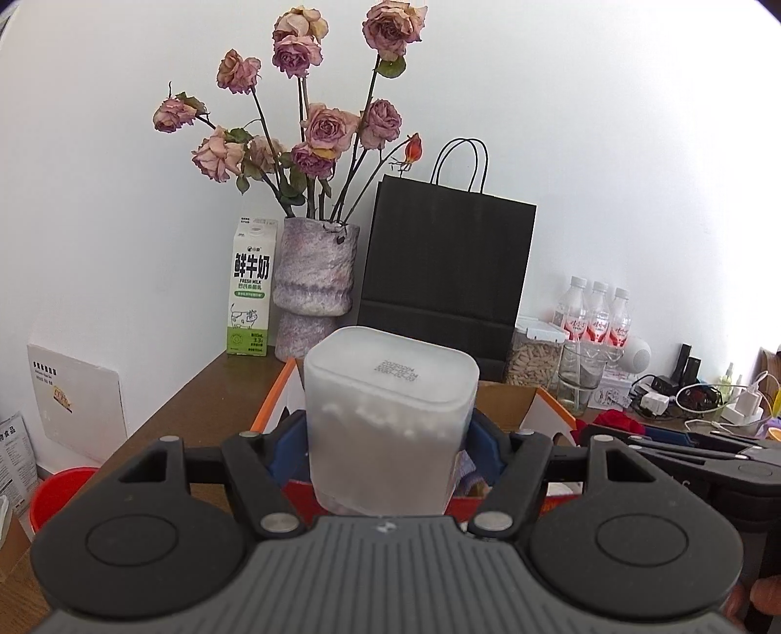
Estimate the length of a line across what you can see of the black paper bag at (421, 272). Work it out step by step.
Physical size ~ 24.8 cm
Edge pixels: (367, 262), (520, 293)
Apparent size = sqrt((520 - 367)**2 + (293 - 262)**2) = 156 px
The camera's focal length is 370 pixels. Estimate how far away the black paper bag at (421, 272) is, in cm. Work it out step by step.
Depth = focal length * physical size / apparent size = 370 * 24.8 / 156 = 58.8 cm
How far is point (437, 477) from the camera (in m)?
0.120
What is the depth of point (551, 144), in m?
0.608
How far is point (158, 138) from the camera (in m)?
0.586
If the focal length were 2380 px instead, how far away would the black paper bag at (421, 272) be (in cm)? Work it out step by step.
Depth = focal length * physical size / apparent size = 2380 * 24.8 / 156 = 378.4 cm
